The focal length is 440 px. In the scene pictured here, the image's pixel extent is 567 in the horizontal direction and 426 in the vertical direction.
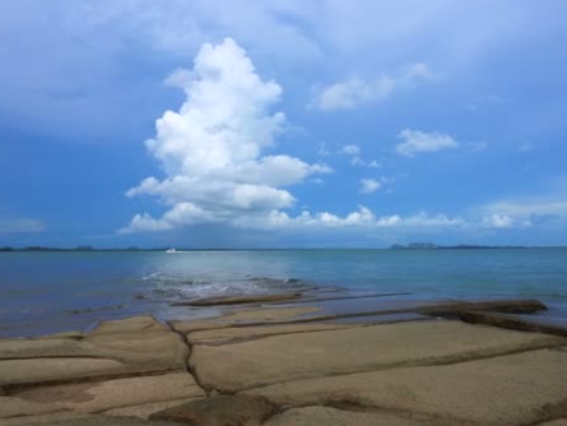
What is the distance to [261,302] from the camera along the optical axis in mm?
18488

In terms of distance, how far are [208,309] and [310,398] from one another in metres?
12.2

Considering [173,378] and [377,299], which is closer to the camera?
[173,378]

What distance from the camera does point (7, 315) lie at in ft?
58.0

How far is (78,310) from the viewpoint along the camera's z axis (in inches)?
739

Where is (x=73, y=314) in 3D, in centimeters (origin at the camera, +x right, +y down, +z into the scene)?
(-826, 401, 1761)

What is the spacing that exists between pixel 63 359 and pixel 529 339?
8828 millimetres

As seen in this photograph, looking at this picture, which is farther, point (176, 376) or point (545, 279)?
point (545, 279)

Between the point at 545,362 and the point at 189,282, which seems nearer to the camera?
the point at 545,362

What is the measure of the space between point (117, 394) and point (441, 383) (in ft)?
14.2

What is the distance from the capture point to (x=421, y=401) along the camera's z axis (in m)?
5.27

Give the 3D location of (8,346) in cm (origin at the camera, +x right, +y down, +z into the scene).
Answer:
(-560, 272, 916)

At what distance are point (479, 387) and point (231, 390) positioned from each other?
3.30 meters

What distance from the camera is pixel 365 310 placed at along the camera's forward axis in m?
14.9

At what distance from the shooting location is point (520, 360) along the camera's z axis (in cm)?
722

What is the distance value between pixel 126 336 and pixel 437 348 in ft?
23.0

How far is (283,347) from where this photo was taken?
8444mm

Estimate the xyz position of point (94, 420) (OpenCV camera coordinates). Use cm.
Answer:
(-199, 219, 473)

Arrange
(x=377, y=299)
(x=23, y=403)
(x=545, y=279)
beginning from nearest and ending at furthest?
(x=23, y=403) < (x=377, y=299) < (x=545, y=279)

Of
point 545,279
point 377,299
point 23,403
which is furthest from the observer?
point 545,279

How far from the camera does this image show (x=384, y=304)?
54.9ft

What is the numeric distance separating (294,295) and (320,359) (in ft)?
44.7

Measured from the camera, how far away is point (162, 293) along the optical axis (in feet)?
84.7
